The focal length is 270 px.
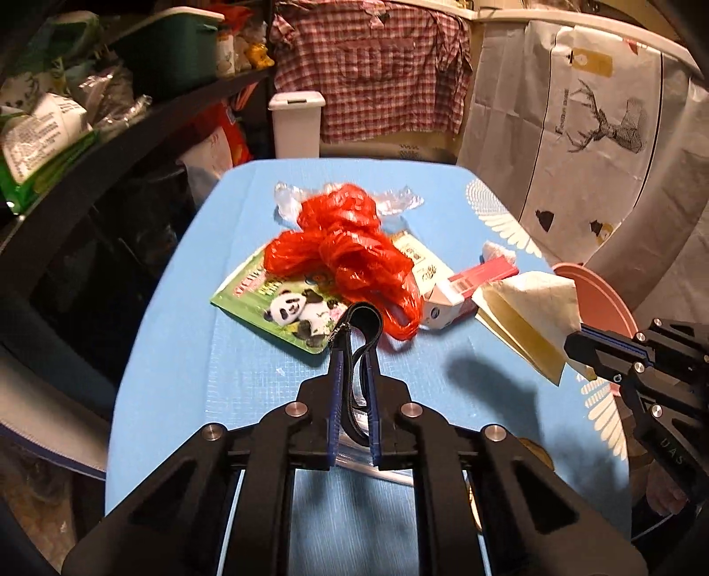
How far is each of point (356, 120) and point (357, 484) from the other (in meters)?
1.20

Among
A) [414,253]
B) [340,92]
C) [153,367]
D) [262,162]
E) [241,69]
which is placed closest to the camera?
[153,367]

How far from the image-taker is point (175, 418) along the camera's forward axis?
0.15 metres

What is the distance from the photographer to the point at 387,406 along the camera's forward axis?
8.4 cm

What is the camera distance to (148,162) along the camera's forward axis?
36.7 centimetres

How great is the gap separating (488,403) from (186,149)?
612mm

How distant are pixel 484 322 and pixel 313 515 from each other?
16.5cm

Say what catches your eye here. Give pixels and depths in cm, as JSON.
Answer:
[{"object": "white pedal bin", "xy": [295, 124], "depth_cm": 80.8}, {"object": "panda packet", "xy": [283, 305], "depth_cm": 21.1}, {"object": "blue table", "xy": [177, 336], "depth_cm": 19.9}, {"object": "red plastic bag", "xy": [346, 247], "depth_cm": 19.3}]

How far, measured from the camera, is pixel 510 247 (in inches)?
12.50

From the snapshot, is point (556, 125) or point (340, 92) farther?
point (340, 92)

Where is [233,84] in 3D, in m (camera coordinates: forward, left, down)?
(0.435, 0.269, -0.454)

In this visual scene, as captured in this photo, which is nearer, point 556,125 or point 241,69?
point 556,125

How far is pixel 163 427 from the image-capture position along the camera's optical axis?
146 millimetres

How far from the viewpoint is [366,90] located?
904 mm

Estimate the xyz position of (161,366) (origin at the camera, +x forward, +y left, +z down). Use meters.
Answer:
(0.178, 0.160, 0.065)

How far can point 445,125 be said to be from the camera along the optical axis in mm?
1023

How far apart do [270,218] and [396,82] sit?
99.0 centimetres

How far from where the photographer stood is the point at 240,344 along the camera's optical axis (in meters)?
0.20
